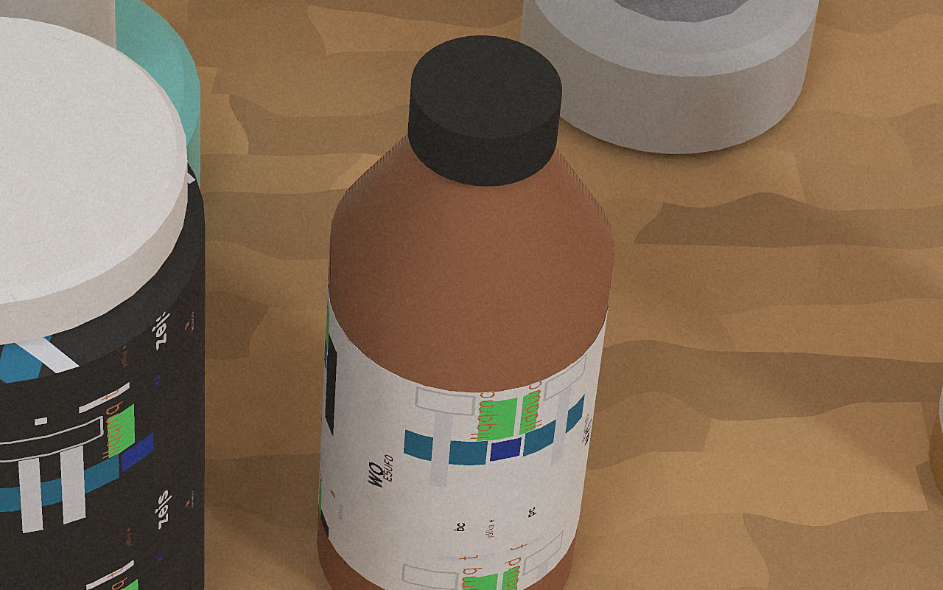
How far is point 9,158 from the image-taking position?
23.65 inches

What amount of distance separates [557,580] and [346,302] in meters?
0.100

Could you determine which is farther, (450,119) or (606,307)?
(606,307)

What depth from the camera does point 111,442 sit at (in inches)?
24.15

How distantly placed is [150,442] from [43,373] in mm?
41

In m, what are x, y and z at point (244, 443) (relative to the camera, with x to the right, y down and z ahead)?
(-0.054, 0.035, 0.739)

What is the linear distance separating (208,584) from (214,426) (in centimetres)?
4.7

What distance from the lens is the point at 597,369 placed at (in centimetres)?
66.7

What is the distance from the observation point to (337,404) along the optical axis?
66.8 cm

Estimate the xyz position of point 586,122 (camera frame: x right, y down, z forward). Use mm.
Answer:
(30, -45, 812)

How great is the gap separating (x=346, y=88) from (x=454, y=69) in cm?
20.7

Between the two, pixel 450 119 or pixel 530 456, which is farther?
pixel 530 456

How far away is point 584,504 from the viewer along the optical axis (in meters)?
0.733

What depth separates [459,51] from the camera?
626 mm

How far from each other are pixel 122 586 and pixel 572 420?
0.330 ft

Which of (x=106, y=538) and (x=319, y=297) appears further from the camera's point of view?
(x=319, y=297)

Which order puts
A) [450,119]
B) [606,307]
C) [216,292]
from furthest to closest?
[216,292]
[606,307]
[450,119]

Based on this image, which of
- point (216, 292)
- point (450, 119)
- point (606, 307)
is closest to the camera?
point (450, 119)

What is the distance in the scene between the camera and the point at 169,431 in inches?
24.79

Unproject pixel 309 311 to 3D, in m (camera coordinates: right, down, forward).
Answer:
(-0.040, 0.004, 0.770)

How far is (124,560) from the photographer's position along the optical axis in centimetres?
64.2

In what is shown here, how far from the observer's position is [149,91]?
0.616 m

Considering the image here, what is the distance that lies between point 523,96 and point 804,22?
8.11 inches
